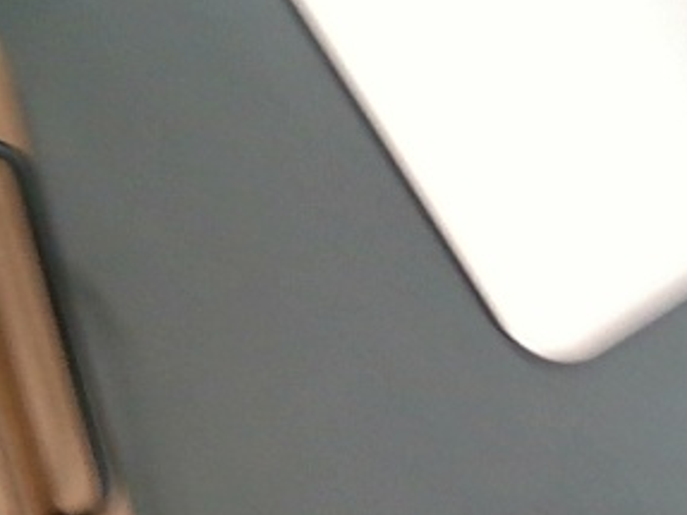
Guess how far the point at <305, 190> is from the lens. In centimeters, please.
roughly 51.9cm
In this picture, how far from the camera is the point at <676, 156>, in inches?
roughly 20.4in
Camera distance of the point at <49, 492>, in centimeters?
roughly 39.8cm
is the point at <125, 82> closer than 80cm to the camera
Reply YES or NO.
YES
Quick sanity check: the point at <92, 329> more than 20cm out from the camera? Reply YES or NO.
YES
